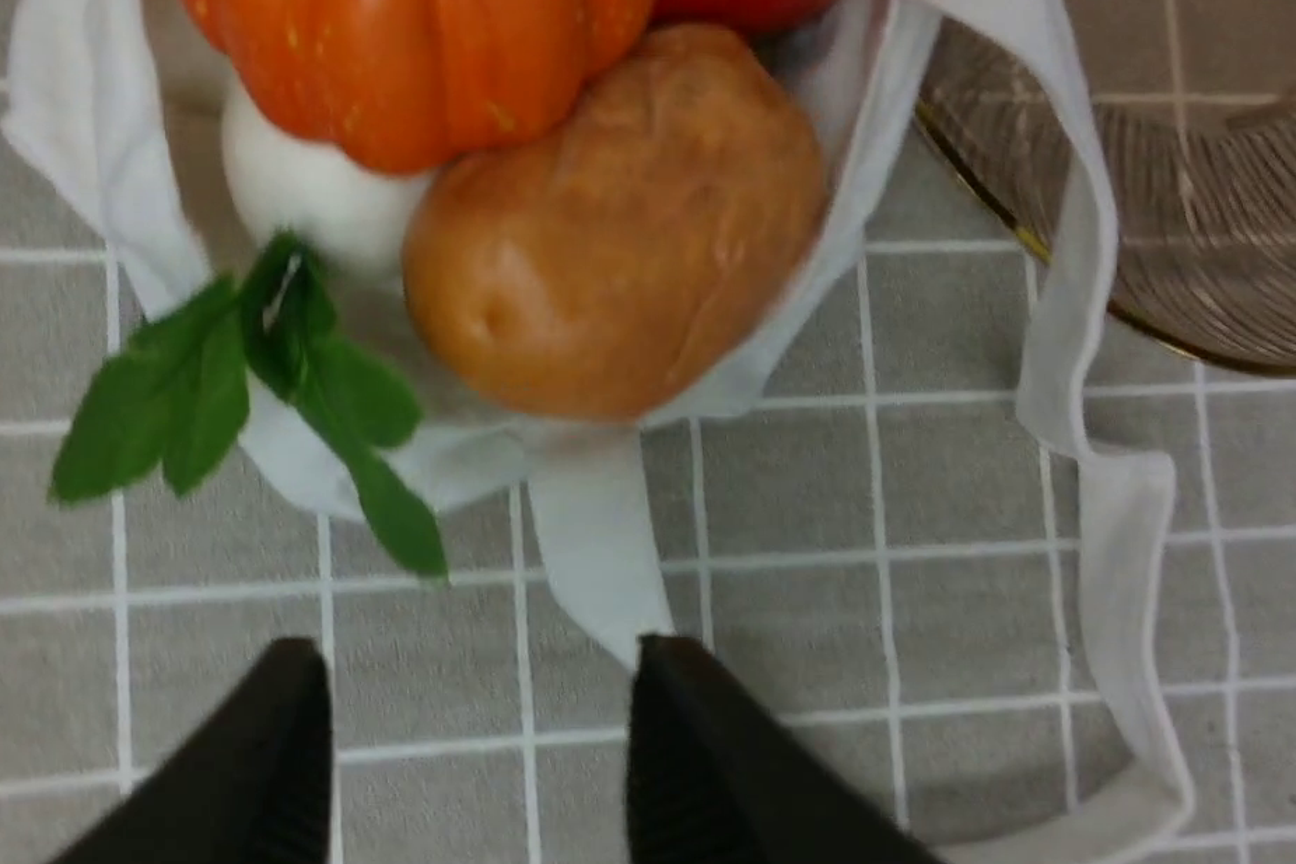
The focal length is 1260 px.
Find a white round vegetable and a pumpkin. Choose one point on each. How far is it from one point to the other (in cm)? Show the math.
White round vegetable: pixel (304, 189), depth ≈ 23.9 cm
Pumpkin: pixel (416, 18), depth ≈ 19.1 cm
Offset in the image plane ≈ 2.9 cm
Depth offset = 23.9 - 19.1 = 4.8 cm
Straight-line distance = √(offset in the image plane² + depth offset²) = √(2.9² + 4.8²) = 5.6 cm
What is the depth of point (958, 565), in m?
0.332
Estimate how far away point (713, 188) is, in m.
0.229
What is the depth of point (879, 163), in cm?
27.8
